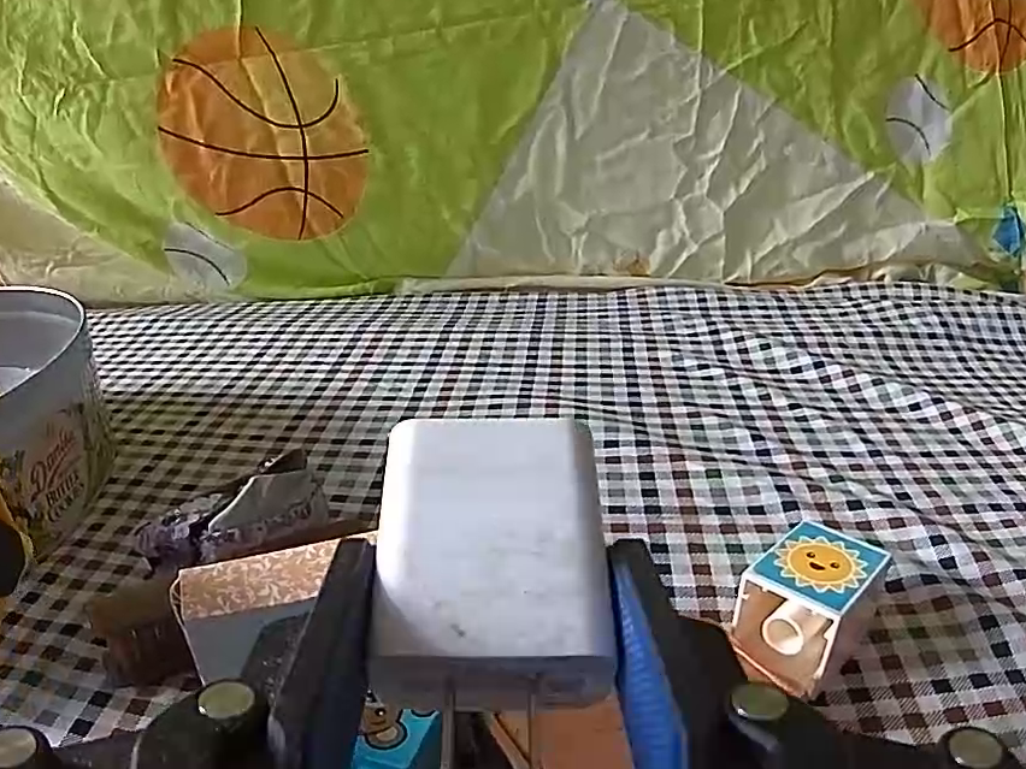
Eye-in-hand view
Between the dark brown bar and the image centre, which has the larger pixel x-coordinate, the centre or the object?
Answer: the centre
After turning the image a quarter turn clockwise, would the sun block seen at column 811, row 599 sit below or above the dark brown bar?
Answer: below
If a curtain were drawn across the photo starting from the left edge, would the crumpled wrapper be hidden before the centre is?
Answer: yes
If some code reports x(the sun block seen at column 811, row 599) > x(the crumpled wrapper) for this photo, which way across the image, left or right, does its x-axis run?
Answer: right
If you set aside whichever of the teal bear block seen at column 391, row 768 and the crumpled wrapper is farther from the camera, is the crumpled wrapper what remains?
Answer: no
